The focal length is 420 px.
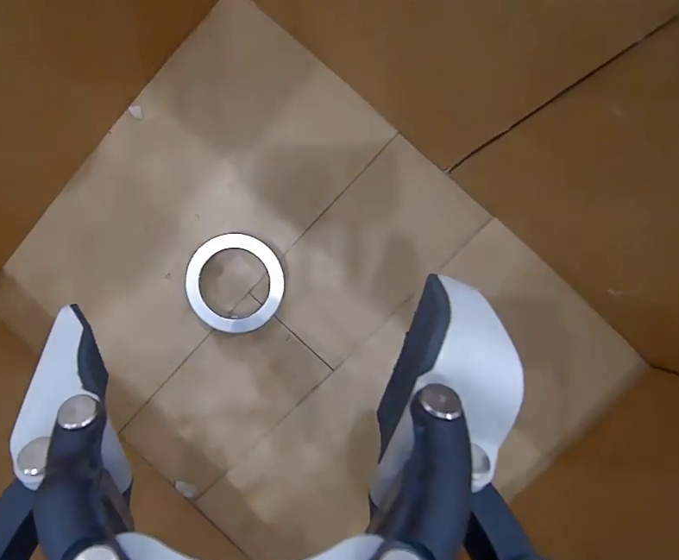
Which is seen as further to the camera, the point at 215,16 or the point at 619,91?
the point at 215,16

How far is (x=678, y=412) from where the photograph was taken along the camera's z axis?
19.7 cm

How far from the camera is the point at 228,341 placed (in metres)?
0.218

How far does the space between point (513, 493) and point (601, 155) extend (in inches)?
7.10

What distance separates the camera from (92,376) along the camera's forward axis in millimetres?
92

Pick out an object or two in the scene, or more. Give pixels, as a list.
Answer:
- flat metal ring [193, 282]

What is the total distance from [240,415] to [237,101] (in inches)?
6.52

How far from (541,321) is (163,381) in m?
0.200

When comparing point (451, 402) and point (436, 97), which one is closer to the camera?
point (451, 402)

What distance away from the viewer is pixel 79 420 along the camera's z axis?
0.262 feet

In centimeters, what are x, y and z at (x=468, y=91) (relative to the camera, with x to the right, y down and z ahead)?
(4.3, -6.1, 14.3)

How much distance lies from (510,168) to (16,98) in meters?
0.194

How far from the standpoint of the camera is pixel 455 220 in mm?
221

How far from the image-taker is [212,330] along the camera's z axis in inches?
8.55

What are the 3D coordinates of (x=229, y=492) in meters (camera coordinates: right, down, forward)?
(-0.060, 0.118, 0.225)

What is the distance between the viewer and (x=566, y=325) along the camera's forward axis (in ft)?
0.749

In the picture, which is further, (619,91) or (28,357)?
(28,357)

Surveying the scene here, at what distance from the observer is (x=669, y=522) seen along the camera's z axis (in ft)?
0.522
